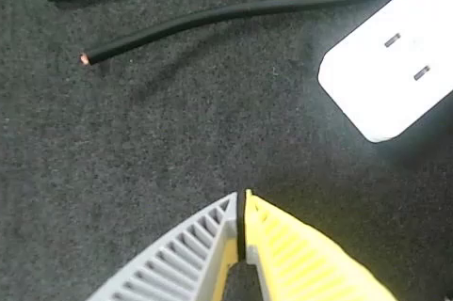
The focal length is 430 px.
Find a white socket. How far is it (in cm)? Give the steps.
Location: (414, 54)
Edges: (383, 7), (451, 90)
Span in pixels = √((451 - 383)² + (90 - 7)²) = 107 px
True span ≈ 2.9 cm
Distance = focal length × true span / span in pixels = 430 × 2.9 / 107 = 11.7 cm
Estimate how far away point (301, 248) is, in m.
0.101
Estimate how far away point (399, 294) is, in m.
0.131
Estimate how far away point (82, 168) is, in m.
0.138
